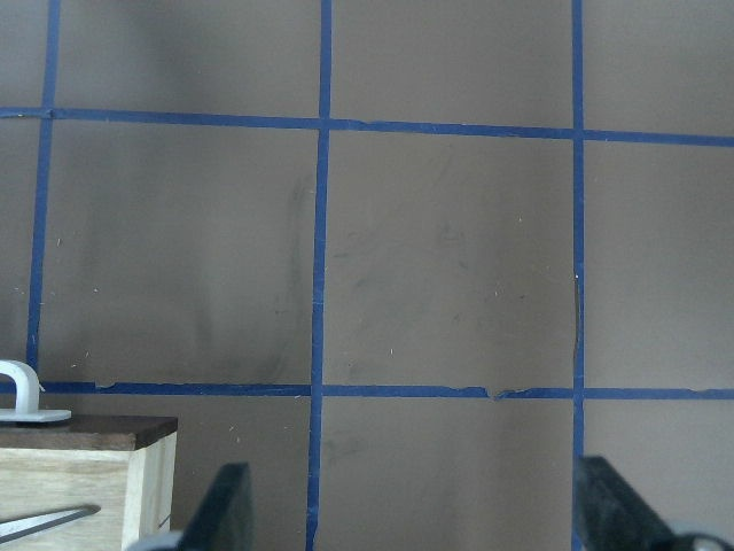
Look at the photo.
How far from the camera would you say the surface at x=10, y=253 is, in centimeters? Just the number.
45.5

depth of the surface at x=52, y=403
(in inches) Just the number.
17.9

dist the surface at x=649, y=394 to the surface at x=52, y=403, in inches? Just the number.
20.9

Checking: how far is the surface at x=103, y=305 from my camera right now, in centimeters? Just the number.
45.9

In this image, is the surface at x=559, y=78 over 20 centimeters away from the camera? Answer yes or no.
Yes

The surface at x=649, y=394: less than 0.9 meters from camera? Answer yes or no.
Yes

